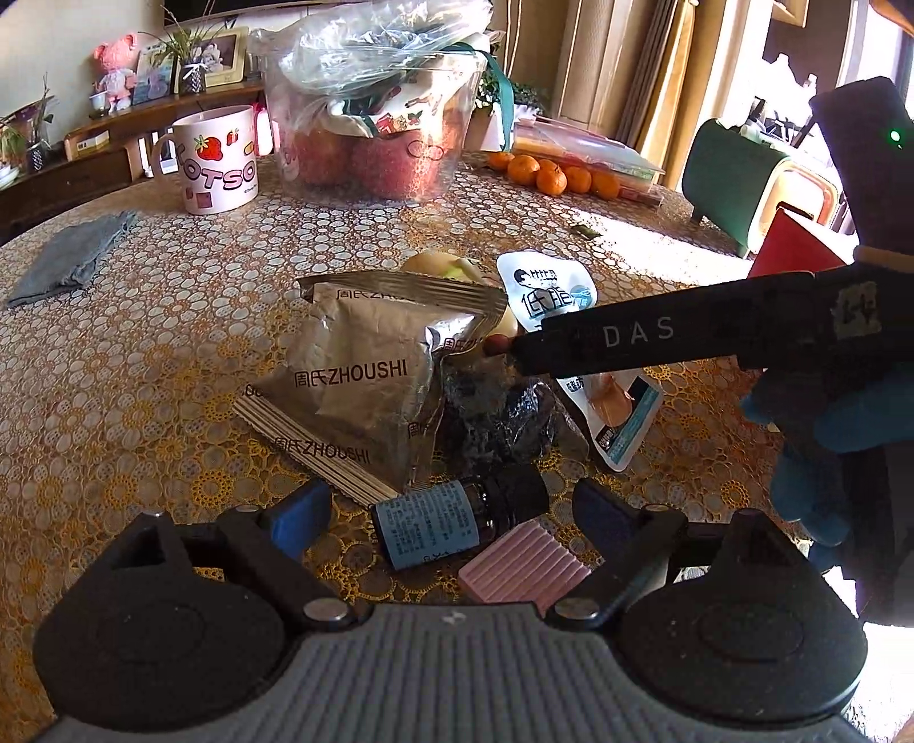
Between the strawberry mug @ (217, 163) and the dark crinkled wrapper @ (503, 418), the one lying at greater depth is the strawberry mug.
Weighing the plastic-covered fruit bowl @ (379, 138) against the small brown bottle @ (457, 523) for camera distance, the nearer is the small brown bottle.
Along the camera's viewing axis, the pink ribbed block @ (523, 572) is 14.1 centimetres out.
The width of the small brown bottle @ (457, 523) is 2.5 centimetres.
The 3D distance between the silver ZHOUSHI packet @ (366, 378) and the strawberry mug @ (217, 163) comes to 29.5 centimetres.
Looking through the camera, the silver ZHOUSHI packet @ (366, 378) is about 16.4 centimetres away.
